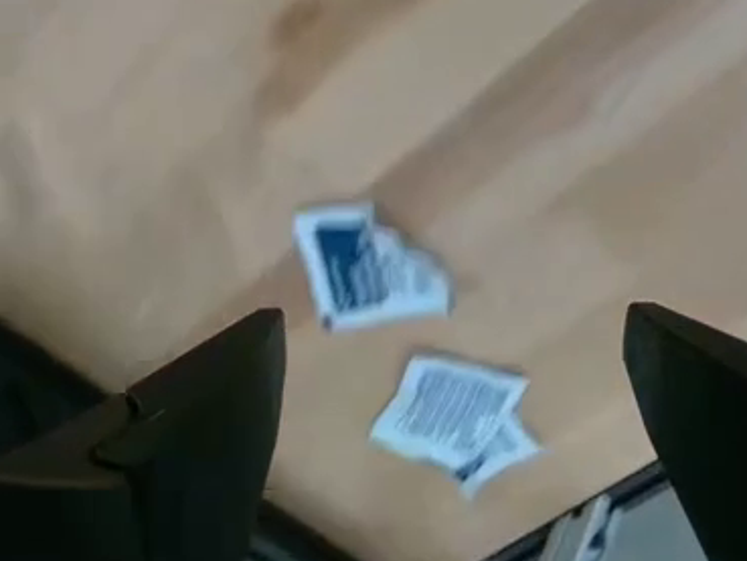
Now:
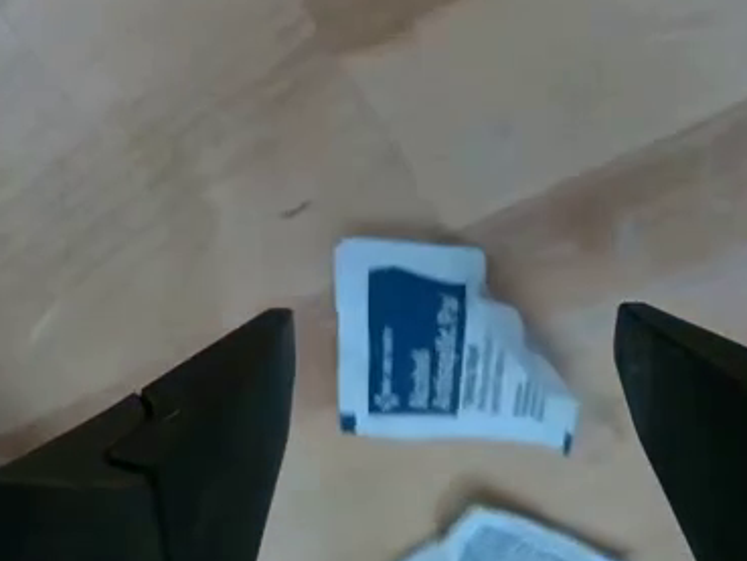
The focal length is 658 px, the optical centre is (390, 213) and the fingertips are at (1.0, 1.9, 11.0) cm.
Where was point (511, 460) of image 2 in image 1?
[424, 325]
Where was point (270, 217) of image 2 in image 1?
[254, 212]
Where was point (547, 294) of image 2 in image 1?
[412, 218]
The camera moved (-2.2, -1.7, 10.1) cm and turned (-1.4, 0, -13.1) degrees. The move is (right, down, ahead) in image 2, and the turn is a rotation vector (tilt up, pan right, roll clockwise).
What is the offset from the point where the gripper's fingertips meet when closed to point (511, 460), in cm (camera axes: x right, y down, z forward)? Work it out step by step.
In image 1: (424, 325)
Lens distortion: small
With the camera's turn undone = (424, 325) rotated by (1.4, 0, 13.1) degrees = (400, 313)
Disparity in y = 313 - 460 = -147 px
Pixels from centre = 313 - 213 = 100 px
Depth = (focal length · move down - pixels from centre · move ahead) / disparity = (658 · (-1.7) - 100 · 10.1) / (-147) = (-1118.6 - 1010) / (-147) = -2128.6 / (-147) = 14.5 cm
Right of the camera = (x - centre x) · depth / focal length = (511 - 390) · 14.5 / 658 = 2.7 cm
Down from the camera = (y - centre y) · depth / focal length = (460 - 213) · 14.5 / 658 = 5.4 cm
From the fingertips = (right, down, depth) - fingertips = (2.7, 5.4, 14.5) - (1.0, 1.9, 11.0) = (1.7, 3.5, 3.5) cm
Would closing now pinch that exact spot? no
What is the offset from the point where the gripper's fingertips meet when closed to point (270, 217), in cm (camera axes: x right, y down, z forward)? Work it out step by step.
In image 1: (254, 212)
Lens distortion: small
With the camera's turn undone = (254, 212) rotated by (1.4, 0, 13.1) degrees = (259, 165)
Disparity in y = 165 - 217 = -52 px
Pixels from centre = 165 - 213 = -48 px
Depth = (focal length · move down - pixels from centre · move ahead) / disparity = (658 · (-1.7) - (-48) · 10.1) / (-52) = (-1118.6 - (-484.8)) / (-52) = -633.8 / (-52) = 12.2 cm
Right of the camera = (x - centre x) · depth / focal length = (270 - 390) · 12.2 / 658 = -2.2 cm
Down from the camera = (y - centre y) · depth / focal length = (217 - 213) · 12.2 / 658 = 0.1 cm
From the fingertips = (right, down, depth) - fingertips = (-2.2, 0.1, 12.2) - (1.0, 1.9, 11.0) = (-3.2, -1.8, 1.2) cm
Would closing now pinch that exact spot? no
